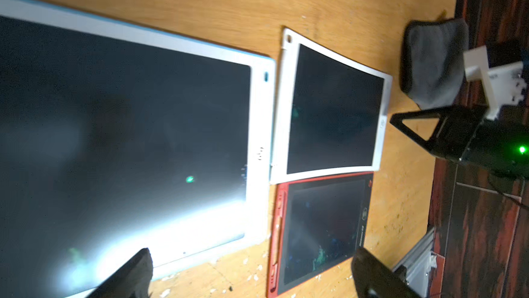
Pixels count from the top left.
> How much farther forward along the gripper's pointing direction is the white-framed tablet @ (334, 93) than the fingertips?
Roughly 0.212 metres.
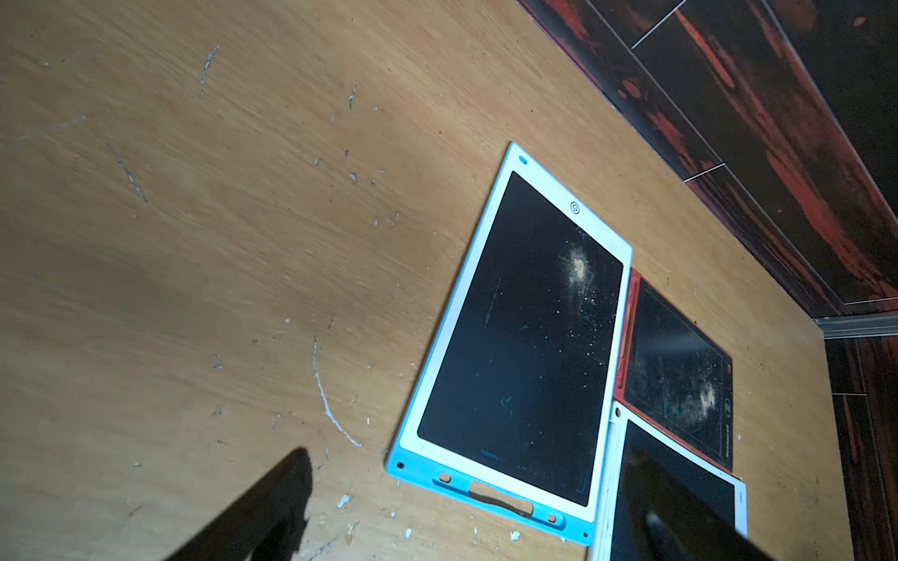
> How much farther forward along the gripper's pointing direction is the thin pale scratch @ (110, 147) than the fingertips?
Roughly 0.115 metres.
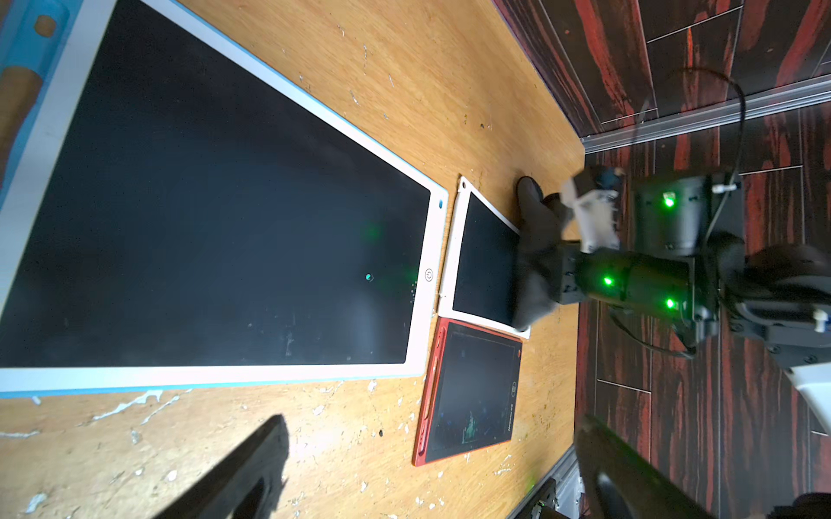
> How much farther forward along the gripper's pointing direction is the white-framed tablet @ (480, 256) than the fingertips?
Roughly 0.290 metres.
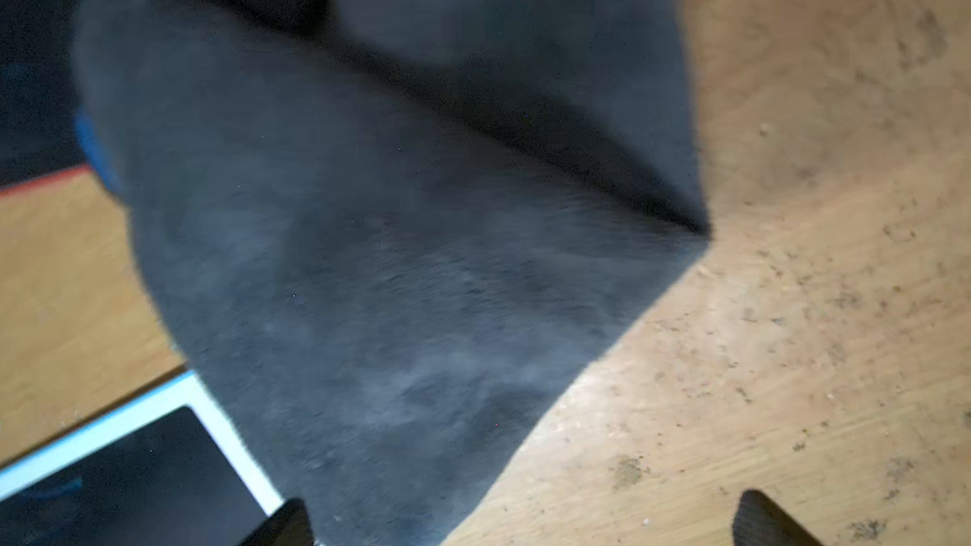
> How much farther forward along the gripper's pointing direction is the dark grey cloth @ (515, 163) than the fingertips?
Roughly 0.067 metres.
